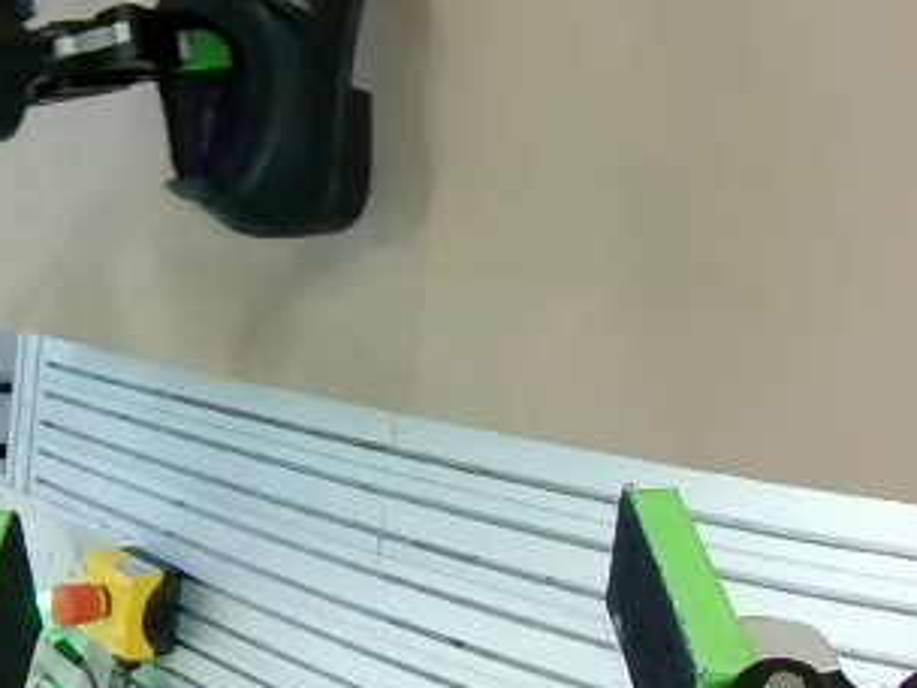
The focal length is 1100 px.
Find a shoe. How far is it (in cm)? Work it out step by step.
Position in the image: (276, 131)
Edge pixels: (161, 0), (363, 5)
Span in pixels = sqrt((363 - 161)^2 + (5 - 0)^2) = 202 px
Physical span: about 10.6 cm
Depth = focal length * physical span / span in pixels = 1100 * 10.6 / 202 = 57.7 cm
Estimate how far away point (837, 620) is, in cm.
52.4
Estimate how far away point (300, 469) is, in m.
0.825
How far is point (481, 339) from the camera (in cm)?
55.6
